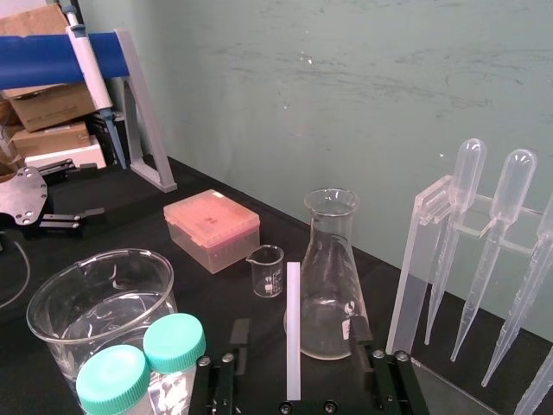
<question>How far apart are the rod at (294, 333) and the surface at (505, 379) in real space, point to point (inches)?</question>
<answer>9.6 inches.</answer>
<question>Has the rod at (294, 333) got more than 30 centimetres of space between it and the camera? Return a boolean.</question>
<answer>False</answer>
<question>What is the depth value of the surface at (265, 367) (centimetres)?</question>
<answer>31.7 centimetres.</answer>
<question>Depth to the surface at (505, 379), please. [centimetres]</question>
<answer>29.3 centimetres.</answer>
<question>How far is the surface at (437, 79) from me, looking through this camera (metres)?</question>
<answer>0.561 metres.</answer>
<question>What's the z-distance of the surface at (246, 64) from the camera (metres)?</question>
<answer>0.895 metres.</answer>
